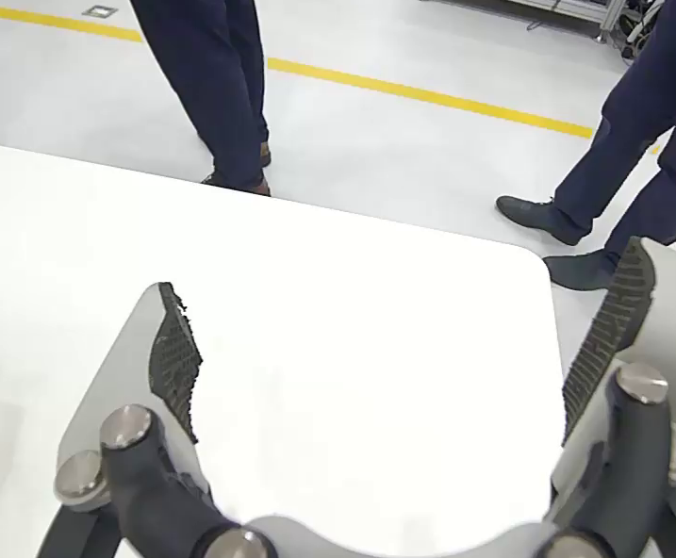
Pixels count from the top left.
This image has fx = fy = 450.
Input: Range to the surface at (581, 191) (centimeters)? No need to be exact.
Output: 124cm.
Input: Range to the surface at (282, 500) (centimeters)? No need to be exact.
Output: 30cm.
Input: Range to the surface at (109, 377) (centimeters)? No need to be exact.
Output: 10cm.
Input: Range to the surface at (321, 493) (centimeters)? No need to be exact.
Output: 30cm.
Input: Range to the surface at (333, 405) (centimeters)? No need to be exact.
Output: 34cm.
